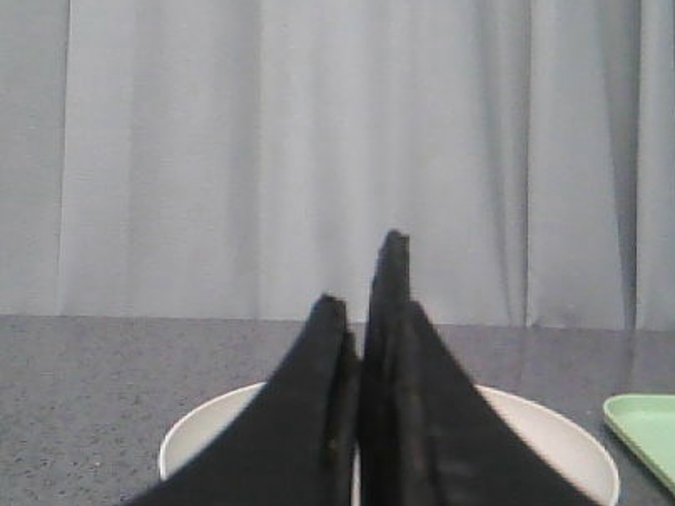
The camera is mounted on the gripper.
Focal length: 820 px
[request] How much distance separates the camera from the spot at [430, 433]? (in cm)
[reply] Roughly 8 cm
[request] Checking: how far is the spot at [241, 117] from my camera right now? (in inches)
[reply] Roughly 30 in
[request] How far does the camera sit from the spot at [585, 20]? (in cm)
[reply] Roughly 74 cm
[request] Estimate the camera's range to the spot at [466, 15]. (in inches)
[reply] Roughly 30 in
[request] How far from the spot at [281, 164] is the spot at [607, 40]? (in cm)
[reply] Roughly 33 cm
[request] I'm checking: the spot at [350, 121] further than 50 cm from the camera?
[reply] Yes
